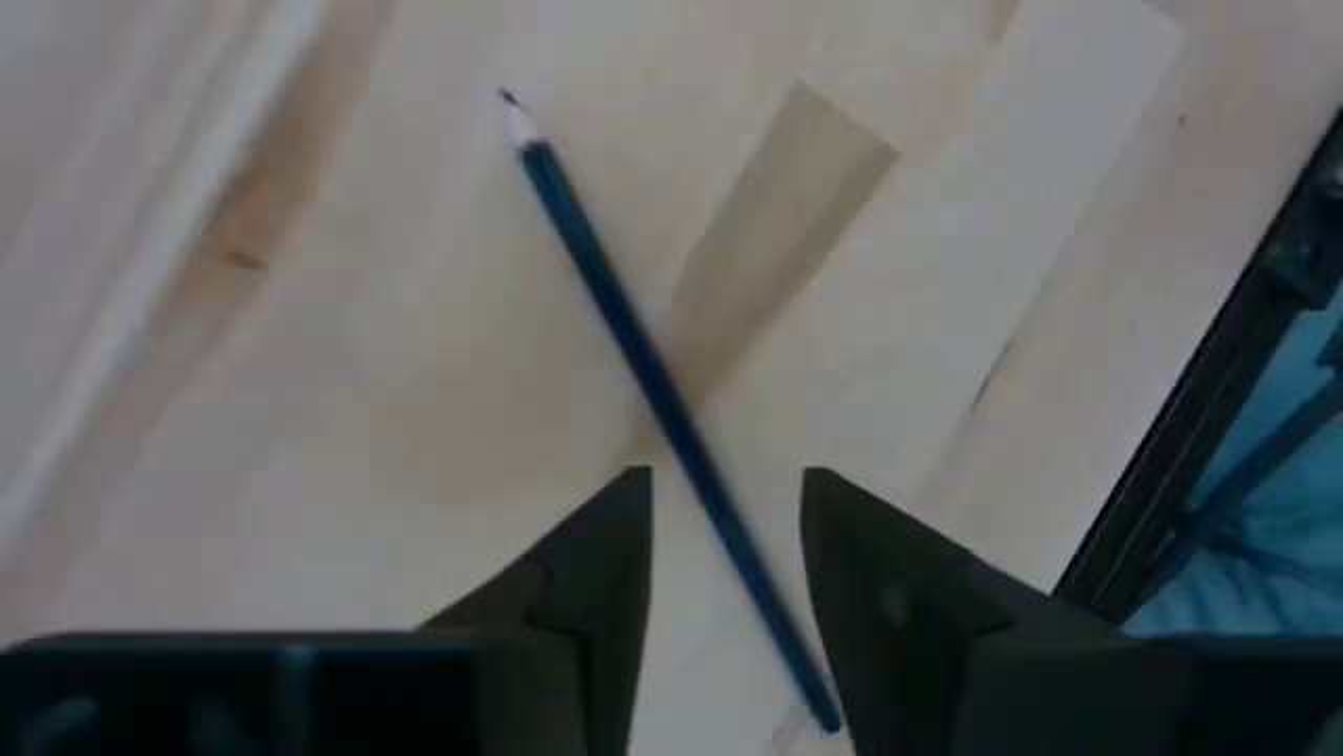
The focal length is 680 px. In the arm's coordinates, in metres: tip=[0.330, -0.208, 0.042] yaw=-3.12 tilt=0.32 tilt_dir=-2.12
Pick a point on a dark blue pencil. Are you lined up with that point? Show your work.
Dark blue pencil: pixel (609, 316)
Spot straight below the gripper: (679, 446)
Gap right in the picture: about -0.016 m
Gap up in the picture: about 0.031 m
Picture right, in the arm's axes = (cos(yaw), sin(yaw)) = (cos(-3.12), sin(-3.12)) = (-1.000, -0.022)
Picture up, in the arm's axes = (-sin(yaw), cos(yaw)) = (0.022, -1.000)
Move = gap right * picture right + gap up * picture up = -0.016 * (-1.000, -0.022) + 0.031 * (0.022, -1.000) = (0.017, -0.031) m
New position = tip + move = (0.330, -0.208) + (0.017, -0.031) = (0.347, -0.239) m
Distance to move = sqrt(0.017^2 + (-0.031)^2) = 0.035 m
Lined up (within 0.02 m)? 0.035 >= 0.02, so no
